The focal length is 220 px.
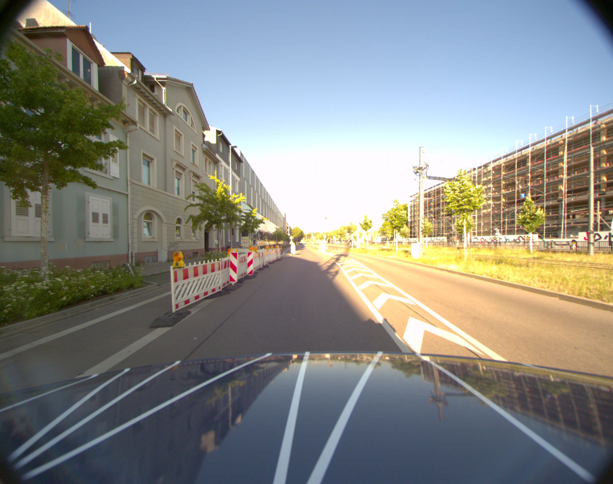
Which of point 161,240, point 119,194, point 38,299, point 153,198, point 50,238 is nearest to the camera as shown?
point 38,299

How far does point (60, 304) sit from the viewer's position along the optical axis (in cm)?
486

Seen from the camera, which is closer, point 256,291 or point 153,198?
point 256,291

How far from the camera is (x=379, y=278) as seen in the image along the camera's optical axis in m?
9.54

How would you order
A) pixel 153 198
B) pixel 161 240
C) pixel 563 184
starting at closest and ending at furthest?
pixel 153 198
pixel 161 240
pixel 563 184

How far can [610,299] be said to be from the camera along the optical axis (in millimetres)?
5360

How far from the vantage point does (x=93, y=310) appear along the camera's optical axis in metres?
5.50

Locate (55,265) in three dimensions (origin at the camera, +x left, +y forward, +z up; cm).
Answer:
(1028, 877, -87)

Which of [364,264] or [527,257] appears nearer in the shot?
[364,264]

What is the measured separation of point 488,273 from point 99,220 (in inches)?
716

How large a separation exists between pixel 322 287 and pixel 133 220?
40.7 ft

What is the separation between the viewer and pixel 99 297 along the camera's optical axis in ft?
19.9

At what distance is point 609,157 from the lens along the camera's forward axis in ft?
118

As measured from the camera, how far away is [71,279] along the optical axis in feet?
19.4

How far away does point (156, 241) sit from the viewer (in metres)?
15.1

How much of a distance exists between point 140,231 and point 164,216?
2.43 m

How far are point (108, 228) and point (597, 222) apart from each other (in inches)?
2336

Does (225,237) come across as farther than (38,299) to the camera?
Yes

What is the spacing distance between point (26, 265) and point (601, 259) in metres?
34.7

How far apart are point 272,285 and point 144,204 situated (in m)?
11.2

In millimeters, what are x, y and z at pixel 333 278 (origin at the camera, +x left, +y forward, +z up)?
(-1192, 10040, -1570)

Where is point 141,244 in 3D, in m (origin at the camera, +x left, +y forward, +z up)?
(10.63, 13.74, -0.01)

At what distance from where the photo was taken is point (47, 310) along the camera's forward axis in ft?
15.6
